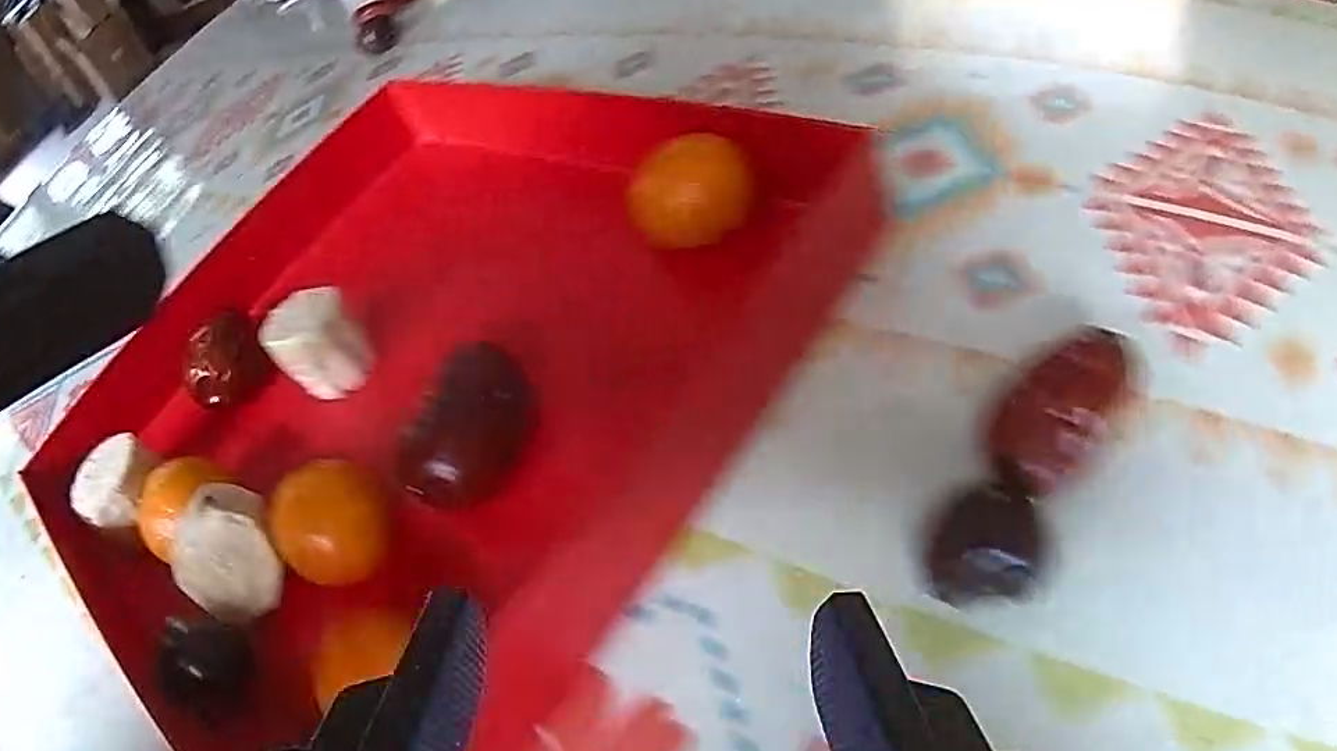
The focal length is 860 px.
Operator: With the gripper opened to 0.016 m, will the dark date at (473,423) fit between the fingers? Reply YES or NO.
Robot: NO
Operator: The orange at (690,191) or the red tray at (458,209), farther from camera? Use a full sentence.
Robot: In this photo, of the orange at (690,191) and the red tray at (458,209), the more distant one is the red tray.
Operator: What gripper opening do I need for the orange at (690,191)? Use a full sentence.
Robot: To grasp the orange at (690,191), the gripper must open about 0.038 m.
